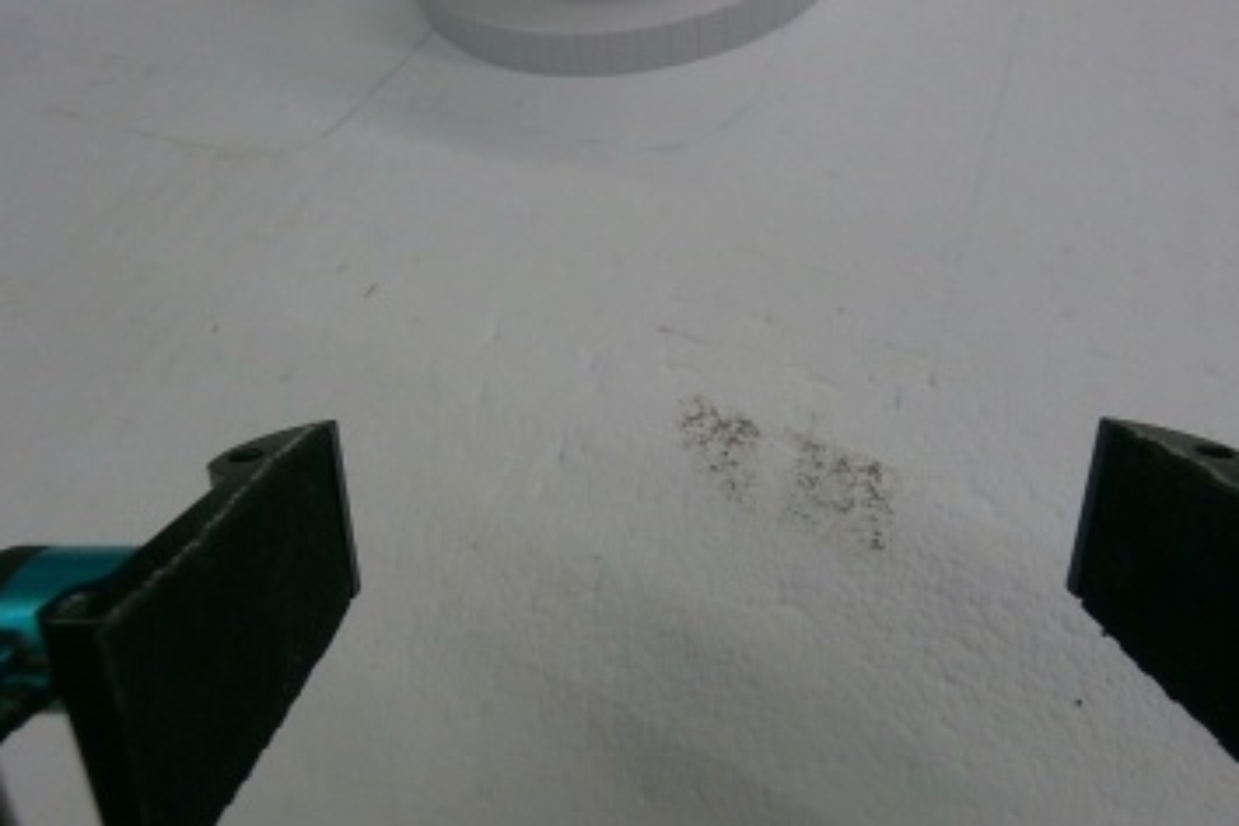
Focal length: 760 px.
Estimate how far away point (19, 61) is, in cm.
30.7
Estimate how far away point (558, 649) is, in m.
0.151
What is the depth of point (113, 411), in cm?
19.8
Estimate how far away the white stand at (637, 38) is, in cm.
27.1
